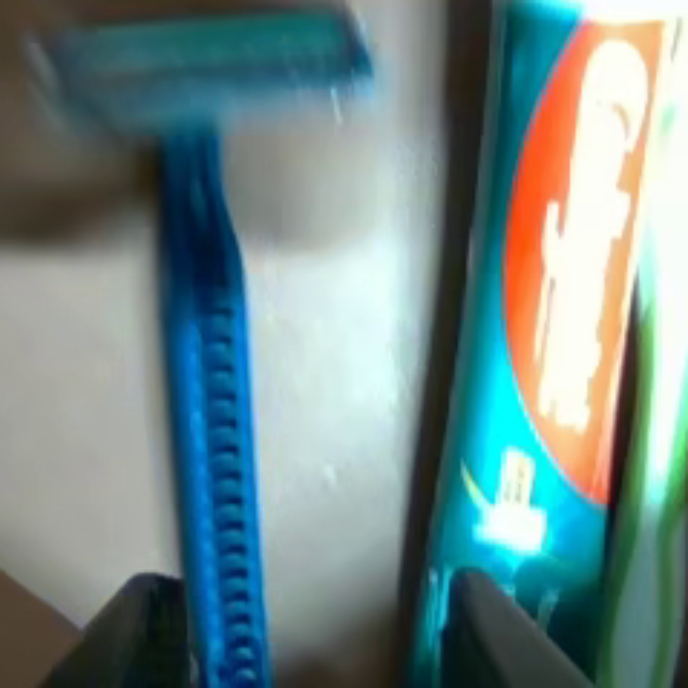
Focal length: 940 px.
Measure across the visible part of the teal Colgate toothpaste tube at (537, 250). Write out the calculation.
Real size ≈ 2.1 cm
Opposite edges: (473, 242), (635, 264)
Apparent size = √((635 - 473)² + (264 - 242)²) = 163 px
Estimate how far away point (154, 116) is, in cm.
11.6
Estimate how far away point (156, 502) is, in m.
0.149
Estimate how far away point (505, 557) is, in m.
0.131
